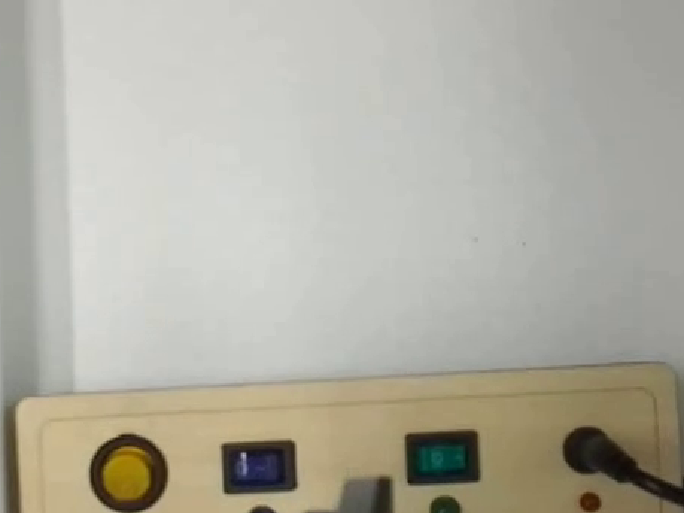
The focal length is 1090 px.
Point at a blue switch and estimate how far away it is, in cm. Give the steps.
Position in the image: (257, 466)
Opposite edges: (223, 470), (294, 465)
Span in pixels = √((294 - 223)² + (470 - 465)²) = 71 px
True span ≈ 2.2 cm
Distance from the camera = focal length · true span / span in pixels = 1090 · 2.2 / 71 = 33.8 cm
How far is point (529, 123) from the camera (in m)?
0.350
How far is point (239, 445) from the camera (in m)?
0.328
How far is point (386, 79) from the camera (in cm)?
35.3
